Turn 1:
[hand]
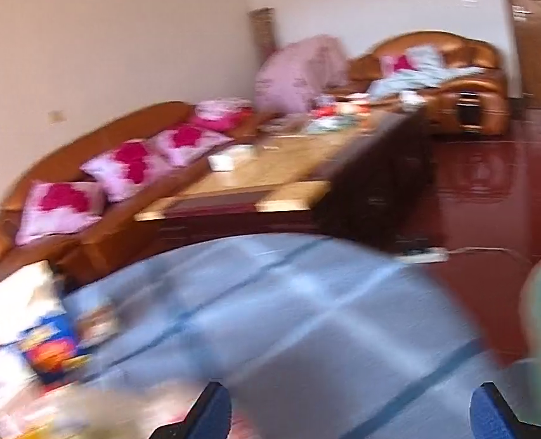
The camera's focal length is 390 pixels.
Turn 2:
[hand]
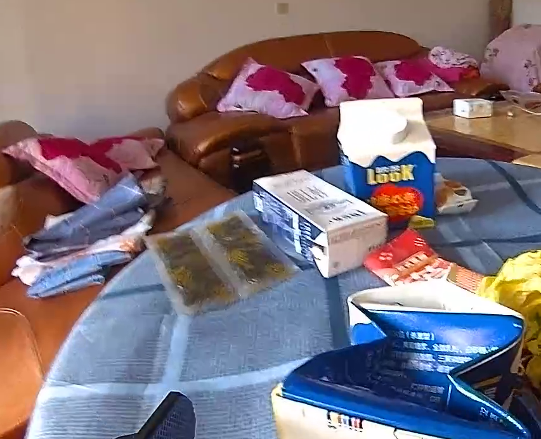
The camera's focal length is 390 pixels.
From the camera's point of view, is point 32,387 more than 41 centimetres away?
Yes.

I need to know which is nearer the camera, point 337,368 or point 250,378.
Point 337,368.

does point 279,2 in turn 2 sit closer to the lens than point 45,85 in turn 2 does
No.

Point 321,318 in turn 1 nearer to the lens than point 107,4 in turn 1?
Yes.

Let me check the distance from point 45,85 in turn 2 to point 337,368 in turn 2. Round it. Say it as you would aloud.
Two hundred sixty-six centimetres.

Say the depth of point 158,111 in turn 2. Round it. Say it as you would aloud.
Two hundred forty-five centimetres.

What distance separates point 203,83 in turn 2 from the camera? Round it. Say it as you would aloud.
Two hundred twenty-three centimetres.

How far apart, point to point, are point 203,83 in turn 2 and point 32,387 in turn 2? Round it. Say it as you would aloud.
One hundred ninety-five centimetres.

